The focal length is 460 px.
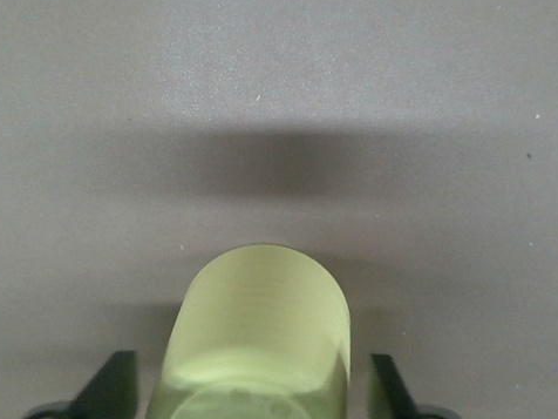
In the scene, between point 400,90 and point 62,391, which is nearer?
point 400,90

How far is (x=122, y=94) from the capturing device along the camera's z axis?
189mm

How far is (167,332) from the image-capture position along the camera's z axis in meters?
0.206

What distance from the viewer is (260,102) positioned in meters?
0.187

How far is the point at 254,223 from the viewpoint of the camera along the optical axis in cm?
19.5

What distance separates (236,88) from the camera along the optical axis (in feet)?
0.611

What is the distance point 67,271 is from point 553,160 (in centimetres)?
21.5

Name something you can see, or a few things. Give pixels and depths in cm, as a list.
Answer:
- yellow cup (262,343): 12.4 cm

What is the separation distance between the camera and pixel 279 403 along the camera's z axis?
0.116m

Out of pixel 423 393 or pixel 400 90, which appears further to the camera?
pixel 423 393

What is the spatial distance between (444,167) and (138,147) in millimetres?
129

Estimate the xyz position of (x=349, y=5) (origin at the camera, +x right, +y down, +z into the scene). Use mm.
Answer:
(28, -81, 179)

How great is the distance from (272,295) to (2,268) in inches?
5.22

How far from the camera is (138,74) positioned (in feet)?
0.614

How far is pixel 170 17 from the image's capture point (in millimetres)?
183

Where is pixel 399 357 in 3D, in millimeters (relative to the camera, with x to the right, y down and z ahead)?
(54, 66, 202)

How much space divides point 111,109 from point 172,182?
0.129 ft
